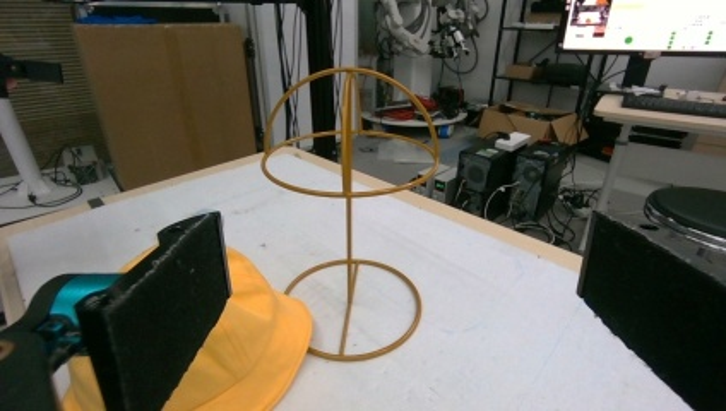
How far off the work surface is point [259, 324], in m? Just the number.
0.061
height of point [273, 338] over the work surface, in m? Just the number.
0.038
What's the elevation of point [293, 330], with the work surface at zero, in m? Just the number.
0.028
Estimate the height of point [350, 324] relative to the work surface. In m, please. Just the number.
0.000
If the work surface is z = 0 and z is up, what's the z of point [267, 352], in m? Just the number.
0.032
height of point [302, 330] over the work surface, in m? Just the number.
0.022
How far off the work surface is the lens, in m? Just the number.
0.294
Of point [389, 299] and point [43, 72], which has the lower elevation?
point [389, 299]
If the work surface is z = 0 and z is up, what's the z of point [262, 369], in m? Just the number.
0.023
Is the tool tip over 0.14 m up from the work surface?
Yes
